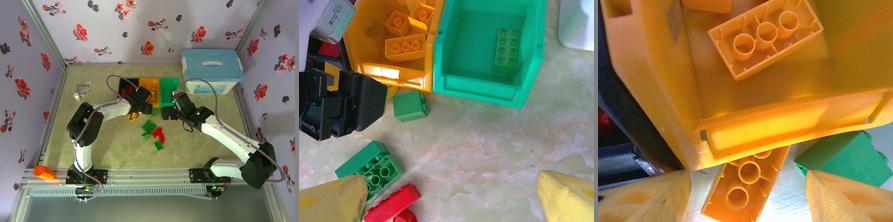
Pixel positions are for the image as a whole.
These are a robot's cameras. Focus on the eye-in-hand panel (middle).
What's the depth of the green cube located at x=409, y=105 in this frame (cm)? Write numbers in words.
twenty-four centimetres

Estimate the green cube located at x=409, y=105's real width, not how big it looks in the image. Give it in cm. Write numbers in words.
five centimetres

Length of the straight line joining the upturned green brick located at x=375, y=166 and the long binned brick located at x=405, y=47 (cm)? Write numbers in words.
eighteen centimetres

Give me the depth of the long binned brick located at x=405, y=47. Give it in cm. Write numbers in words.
twenty-eight centimetres

